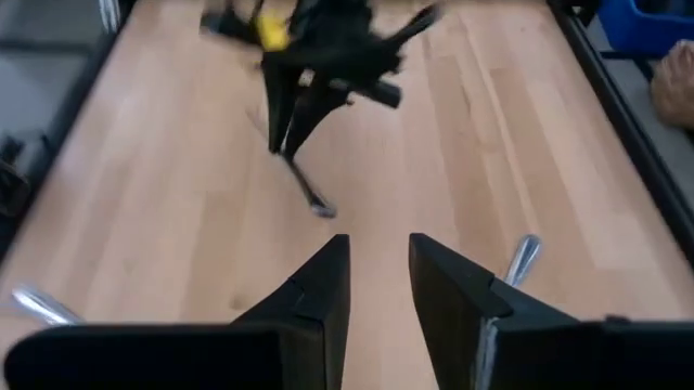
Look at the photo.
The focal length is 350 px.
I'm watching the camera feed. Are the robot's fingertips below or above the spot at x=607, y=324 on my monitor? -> Above.
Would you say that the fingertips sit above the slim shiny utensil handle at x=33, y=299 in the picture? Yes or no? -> Yes.
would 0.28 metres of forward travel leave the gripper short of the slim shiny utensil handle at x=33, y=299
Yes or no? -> No.
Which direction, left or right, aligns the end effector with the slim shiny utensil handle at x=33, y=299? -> Left!
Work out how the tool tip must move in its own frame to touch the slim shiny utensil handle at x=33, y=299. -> Left: 0.310 metres / down: 0.158 metres / forward: 0.181 metres.
